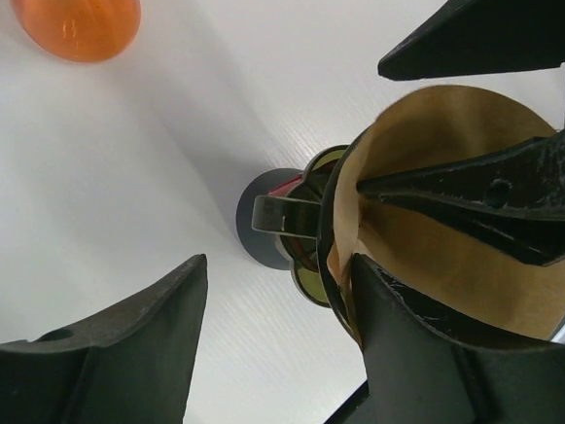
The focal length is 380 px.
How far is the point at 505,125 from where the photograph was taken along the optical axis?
14.8 centimetres

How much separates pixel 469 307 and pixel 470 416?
11.2 centimetres

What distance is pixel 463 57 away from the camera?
16.4 cm

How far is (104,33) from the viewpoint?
281 millimetres

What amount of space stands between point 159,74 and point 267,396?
296 mm

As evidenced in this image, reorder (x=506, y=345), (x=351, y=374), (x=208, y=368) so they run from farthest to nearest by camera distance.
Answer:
(x=351, y=374) > (x=208, y=368) > (x=506, y=345)

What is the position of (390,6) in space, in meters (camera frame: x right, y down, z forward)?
(0.110, -0.209, 0.385)

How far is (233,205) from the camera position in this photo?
0.333 m

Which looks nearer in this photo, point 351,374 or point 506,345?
point 506,345

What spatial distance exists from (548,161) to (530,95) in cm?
43.0

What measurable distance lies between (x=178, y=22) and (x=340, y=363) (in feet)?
1.118

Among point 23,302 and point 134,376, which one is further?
point 23,302

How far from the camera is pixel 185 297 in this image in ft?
0.379

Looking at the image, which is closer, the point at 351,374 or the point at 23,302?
the point at 23,302

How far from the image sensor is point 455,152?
161mm

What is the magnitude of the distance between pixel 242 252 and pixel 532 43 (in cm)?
25.1

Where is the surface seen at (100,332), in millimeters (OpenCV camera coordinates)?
(-37, 24, 76)

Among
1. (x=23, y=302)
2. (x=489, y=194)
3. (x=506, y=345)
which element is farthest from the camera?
(x=23, y=302)

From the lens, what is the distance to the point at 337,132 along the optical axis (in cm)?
36.4

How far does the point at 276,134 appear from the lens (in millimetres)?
346

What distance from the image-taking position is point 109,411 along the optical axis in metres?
0.067

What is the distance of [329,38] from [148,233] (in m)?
0.246

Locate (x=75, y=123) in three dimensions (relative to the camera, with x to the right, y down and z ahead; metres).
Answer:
(-0.163, -0.070, 0.299)
